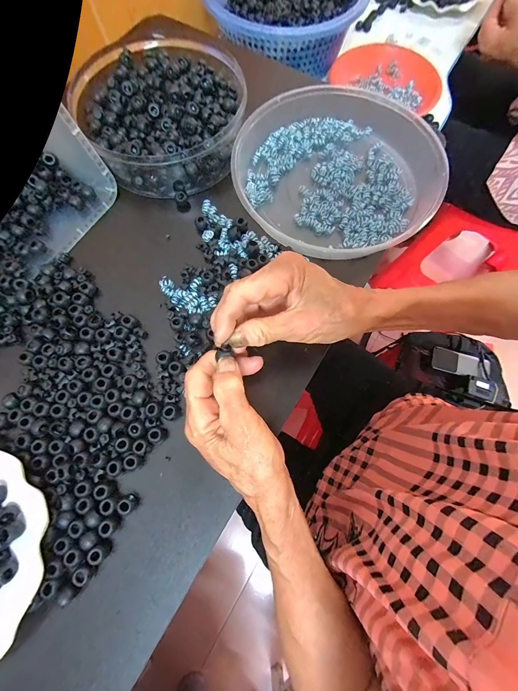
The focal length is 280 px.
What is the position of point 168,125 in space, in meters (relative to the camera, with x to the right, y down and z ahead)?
(-0.103, -0.251, 0.324)

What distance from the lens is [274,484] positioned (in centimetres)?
20.8

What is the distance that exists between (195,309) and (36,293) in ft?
0.541

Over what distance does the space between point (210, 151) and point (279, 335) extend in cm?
24.3

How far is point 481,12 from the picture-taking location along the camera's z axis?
578mm

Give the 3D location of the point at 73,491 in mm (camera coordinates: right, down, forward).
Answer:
(-158, 125, 243)

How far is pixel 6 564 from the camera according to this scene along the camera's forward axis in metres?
0.224

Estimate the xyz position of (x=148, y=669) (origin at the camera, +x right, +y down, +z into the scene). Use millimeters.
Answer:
(-284, 832, 730)

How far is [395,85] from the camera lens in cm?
55.0

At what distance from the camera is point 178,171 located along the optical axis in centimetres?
32.0

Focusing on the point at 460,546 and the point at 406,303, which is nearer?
the point at 460,546

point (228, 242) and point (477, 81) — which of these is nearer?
point (228, 242)

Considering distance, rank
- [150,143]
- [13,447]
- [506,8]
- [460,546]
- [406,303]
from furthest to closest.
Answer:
[506,8]
[150,143]
[13,447]
[406,303]
[460,546]

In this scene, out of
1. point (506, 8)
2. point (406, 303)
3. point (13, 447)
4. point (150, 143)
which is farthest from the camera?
point (506, 8)

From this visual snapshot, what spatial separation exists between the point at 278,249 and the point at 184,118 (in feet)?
0.606

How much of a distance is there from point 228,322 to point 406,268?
2.920 feet

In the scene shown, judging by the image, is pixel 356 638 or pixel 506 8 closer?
pixel 356 638

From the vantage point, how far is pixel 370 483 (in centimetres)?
31.5

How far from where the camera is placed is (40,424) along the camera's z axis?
0.851 feet

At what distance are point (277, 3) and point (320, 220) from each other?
0.461 meters

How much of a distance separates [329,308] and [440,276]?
1273 mm

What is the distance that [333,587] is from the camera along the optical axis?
0.813ft

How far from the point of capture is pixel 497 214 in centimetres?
63.4
